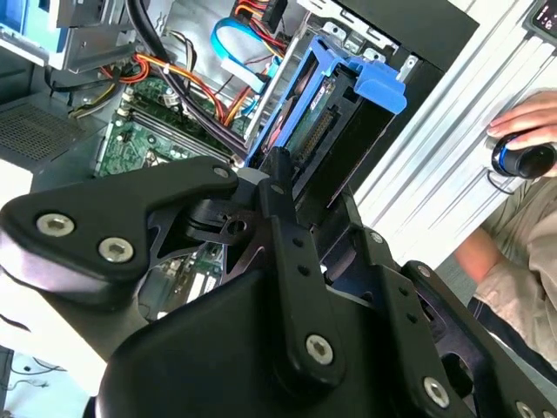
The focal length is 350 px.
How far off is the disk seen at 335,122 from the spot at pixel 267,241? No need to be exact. 65 mm
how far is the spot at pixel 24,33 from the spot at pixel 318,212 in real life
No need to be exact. 249 mm
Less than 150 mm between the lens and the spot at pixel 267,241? yes
